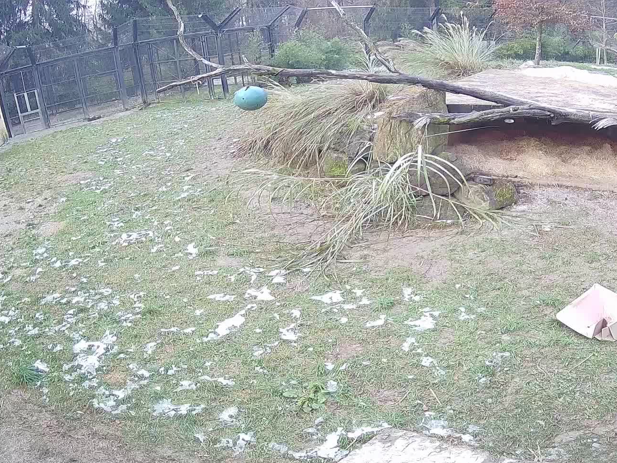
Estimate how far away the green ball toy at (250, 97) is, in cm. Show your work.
Edge pixels: (233, 99), (268, 98)
Physical size ≈ 28.3 cm
Size in pixels = √((268 - 233)² + (99 - 98)²) = 35 px
Focal length ≈ 660 px
Depth = focal length × physical size / size in pixels = 660 × 28.3 / 35 = 533.7 cm
